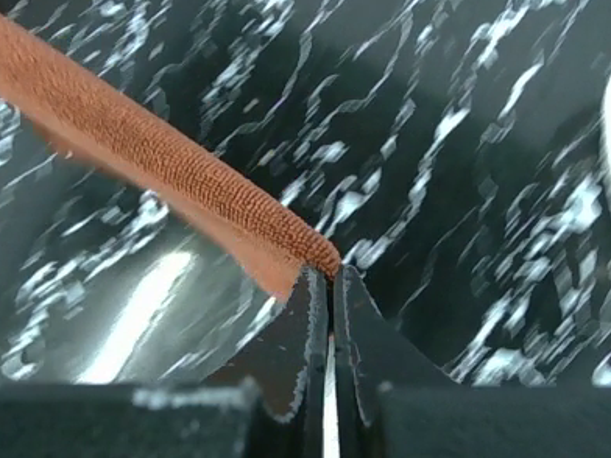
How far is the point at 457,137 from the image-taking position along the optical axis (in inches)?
19.65

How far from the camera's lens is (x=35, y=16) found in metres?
0.564

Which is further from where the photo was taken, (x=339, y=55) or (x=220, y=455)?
(x=339, y=55)

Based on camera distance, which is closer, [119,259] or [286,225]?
[286,225]

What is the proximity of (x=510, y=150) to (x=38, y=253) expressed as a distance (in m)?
0.406

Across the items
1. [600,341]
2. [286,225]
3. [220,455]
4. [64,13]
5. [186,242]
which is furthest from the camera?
[64,13]

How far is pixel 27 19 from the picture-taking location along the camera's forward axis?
565 mm

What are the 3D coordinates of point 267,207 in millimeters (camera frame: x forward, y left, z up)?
(151, 9, 5)

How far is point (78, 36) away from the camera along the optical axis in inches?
21.89

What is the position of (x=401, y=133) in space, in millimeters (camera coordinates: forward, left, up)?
(505, -81, 80)

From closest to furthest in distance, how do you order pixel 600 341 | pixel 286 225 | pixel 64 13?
pixel 286 225 < pixel 600 341 < pixel 64 13

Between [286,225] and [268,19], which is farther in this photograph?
[268,19]

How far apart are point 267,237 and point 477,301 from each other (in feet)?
1.190

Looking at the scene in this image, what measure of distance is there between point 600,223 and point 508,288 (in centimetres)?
9.1

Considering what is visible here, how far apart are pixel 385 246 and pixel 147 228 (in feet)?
0.656

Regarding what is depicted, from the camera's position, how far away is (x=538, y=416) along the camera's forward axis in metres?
0.033

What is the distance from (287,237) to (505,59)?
42.3 cm

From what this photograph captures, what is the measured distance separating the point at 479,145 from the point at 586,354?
0.603ft

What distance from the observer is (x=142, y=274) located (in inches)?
20.27

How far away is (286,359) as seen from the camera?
0.291 feet

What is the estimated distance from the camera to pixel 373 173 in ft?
1.651

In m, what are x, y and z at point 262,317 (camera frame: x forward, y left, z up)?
(0.497, 0.034, -0.070)

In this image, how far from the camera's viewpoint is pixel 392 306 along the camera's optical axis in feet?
1.592
